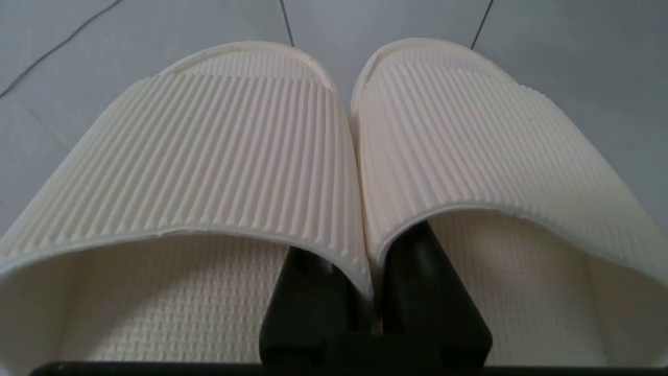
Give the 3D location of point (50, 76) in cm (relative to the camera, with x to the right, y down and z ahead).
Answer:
(-80.3, -31.4, 95.5)

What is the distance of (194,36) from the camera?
0.918 meters

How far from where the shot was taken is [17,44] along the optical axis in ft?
3.289

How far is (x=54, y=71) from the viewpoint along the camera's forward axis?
95.8cm

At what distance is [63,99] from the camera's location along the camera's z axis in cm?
92.4

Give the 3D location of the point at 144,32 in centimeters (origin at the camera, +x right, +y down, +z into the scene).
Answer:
(-53.0, -43.5, 94.8)

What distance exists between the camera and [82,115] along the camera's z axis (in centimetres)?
89.9

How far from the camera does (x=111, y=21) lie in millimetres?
980

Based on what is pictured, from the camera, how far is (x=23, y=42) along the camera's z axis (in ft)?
3.290

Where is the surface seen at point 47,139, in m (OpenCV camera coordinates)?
(-0.765, -0.127, 0.899)

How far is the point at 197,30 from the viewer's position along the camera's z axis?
92.3 centimetres

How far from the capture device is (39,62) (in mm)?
980
